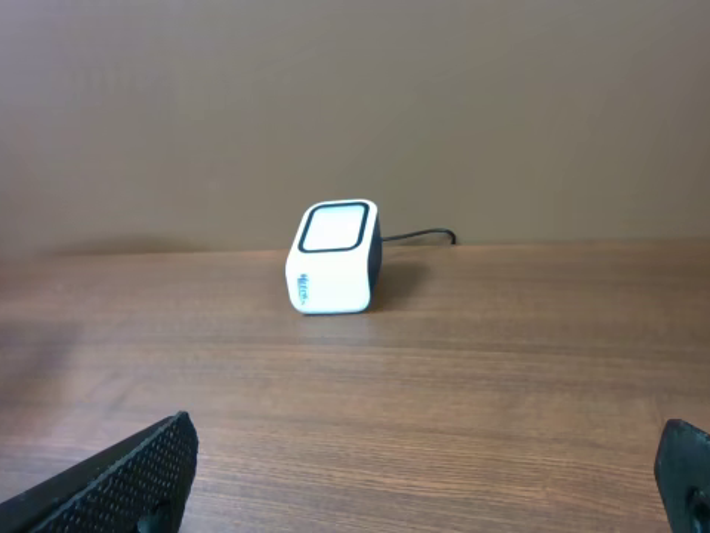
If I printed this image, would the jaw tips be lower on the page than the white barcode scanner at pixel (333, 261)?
Yes.
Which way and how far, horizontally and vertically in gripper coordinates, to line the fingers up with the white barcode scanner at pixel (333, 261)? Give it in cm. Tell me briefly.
Move 9.8 centimeters left and 13.2 centimeters down.
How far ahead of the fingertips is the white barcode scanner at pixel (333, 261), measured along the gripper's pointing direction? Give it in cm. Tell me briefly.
Around 38.1 centimeters to go.
